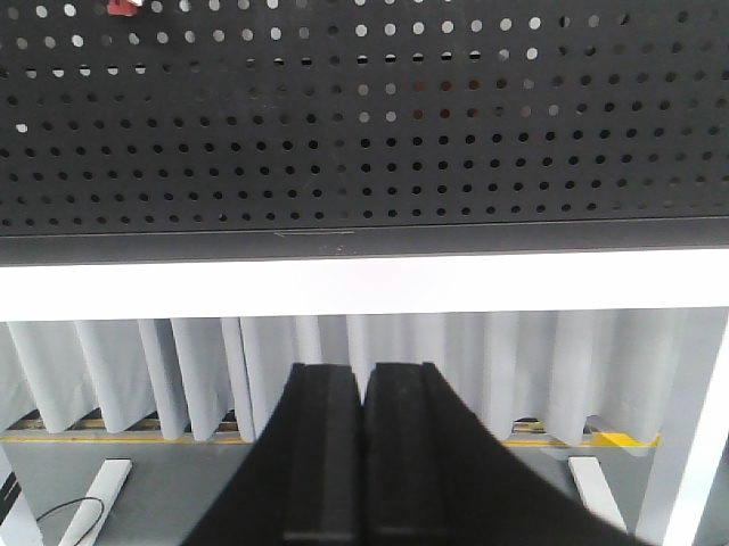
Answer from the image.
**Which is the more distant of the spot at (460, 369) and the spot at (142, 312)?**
The spot at (460, 369).

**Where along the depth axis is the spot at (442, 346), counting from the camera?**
About 124 centimeters.

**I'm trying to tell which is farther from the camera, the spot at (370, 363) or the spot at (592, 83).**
The spot at (370, 363).

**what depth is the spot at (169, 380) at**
About 132 centimeters.

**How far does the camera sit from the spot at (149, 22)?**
About 32 centimeters.

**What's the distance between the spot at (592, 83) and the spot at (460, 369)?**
About 107 centimeters.

